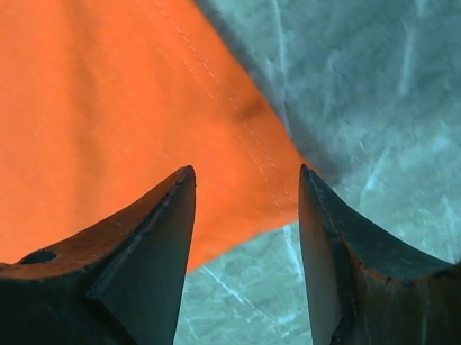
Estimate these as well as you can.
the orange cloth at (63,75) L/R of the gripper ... Left.
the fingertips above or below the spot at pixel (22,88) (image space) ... Below.
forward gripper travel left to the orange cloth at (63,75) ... 4.0 centimeters.
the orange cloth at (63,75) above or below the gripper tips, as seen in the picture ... Above.
